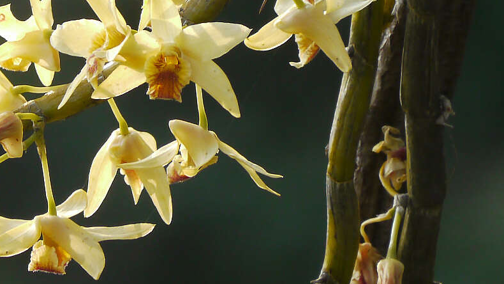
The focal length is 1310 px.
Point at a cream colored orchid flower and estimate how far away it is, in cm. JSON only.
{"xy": [59, 238], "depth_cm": 42.1}
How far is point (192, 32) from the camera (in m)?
0.39
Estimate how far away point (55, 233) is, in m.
0.42
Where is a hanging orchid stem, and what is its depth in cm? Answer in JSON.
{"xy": [45, 171], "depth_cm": 40.4}
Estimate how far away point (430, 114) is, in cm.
48.1
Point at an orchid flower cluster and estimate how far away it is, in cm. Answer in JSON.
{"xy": [143, 50], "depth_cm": 38.4}
